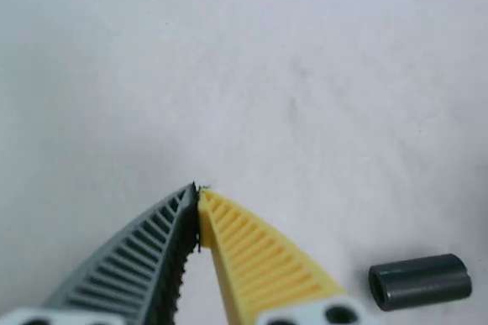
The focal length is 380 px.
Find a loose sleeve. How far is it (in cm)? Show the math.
Position in the image: (421, 282)
Opposite edges: (371, 290), (468, 274)
Span in the image = sqrt((468 - 371)^2 + (290 - 274)^2) = 98 px
Physical span ≈ 4.1 cm
Distance from the camera = focal length * physical span / span in the image = 380 * 4.1 / 98 = 15.9 cm
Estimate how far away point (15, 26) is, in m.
0.233
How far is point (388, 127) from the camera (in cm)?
19.8
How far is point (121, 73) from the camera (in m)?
0.214
